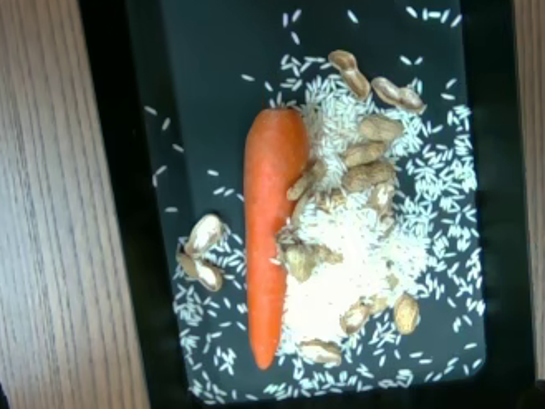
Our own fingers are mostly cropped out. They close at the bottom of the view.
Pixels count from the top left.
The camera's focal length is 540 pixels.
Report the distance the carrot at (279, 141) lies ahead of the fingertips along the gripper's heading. Roughly 173 mm.
